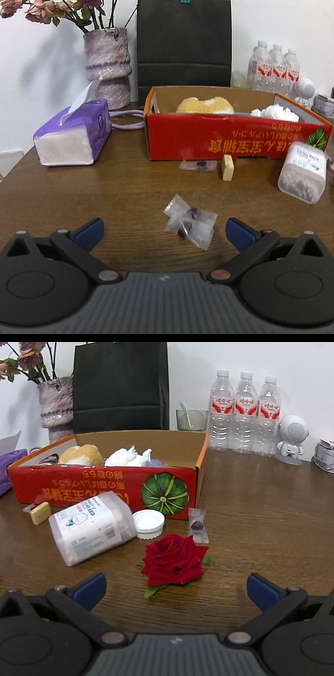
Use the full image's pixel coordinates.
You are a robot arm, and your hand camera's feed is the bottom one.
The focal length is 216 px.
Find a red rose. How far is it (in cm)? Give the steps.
Location: (175, 562)
Edge pixels: (143, 562), (203, 557)
Apparent span = sqrt((203 - 143)^2 + (562 - 557)^2) = 60 px
Real span: about 5.3 cm
Depth = focal length * real span / apparent span = 216 * 5.3 / 60 = 19.1 cm
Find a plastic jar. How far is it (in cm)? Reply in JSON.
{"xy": [92, 527], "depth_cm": 19.8}
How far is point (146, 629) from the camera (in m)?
0.15
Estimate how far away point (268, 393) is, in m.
0.45
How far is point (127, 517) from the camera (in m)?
0.22
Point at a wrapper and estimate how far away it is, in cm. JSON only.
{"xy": [197, 524], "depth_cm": 25.6}
